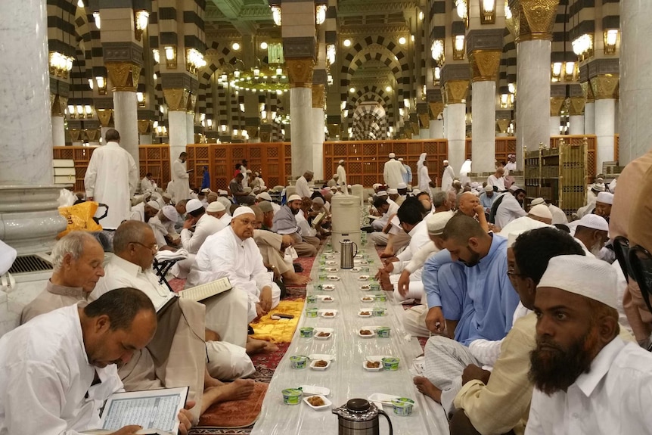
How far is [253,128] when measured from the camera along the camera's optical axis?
24.8m

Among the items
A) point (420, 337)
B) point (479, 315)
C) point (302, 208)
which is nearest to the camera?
point (479, 315)

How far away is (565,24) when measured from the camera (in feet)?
58.1

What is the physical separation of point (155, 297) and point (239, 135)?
24299mm

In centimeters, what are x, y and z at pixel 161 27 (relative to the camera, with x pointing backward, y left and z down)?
(-1490, 403, -465)

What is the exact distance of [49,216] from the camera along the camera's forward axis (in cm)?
345

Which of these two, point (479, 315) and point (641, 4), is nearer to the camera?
point (479, 315)

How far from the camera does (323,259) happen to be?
298 inches

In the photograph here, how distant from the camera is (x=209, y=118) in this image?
25.8 metres

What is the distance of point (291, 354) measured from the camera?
3.83 meters

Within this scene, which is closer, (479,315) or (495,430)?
(495,430)

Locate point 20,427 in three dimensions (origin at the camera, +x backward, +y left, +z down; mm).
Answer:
(-1814, 911, 625)

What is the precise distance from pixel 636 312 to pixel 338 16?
22.5m

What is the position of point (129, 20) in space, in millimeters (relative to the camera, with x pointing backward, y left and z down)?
(-12375, 3996, -4003)

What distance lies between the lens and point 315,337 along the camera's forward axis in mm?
4133

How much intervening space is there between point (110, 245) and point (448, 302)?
7.64 ft

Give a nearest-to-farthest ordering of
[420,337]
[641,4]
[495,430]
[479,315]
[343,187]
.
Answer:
[495,430] < [479,315] < [420,337] < [641,4] < [343,187]

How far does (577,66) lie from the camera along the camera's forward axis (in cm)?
1800

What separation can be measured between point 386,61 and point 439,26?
1025 centimetres

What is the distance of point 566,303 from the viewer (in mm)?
1505

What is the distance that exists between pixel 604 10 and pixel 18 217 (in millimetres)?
14046

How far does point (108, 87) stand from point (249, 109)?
7464mm

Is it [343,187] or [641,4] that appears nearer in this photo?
[641,4]
